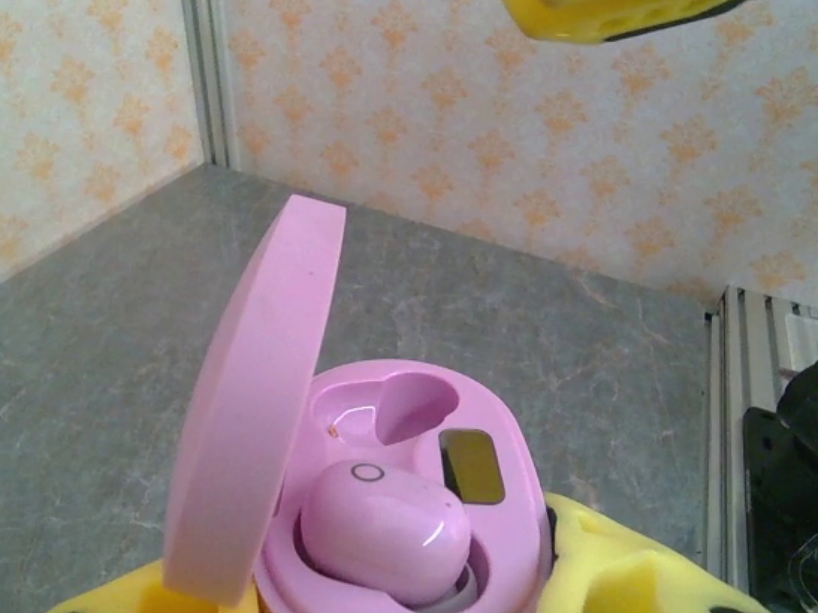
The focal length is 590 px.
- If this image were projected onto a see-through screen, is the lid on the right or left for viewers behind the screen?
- right
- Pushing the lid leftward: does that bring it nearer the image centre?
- no
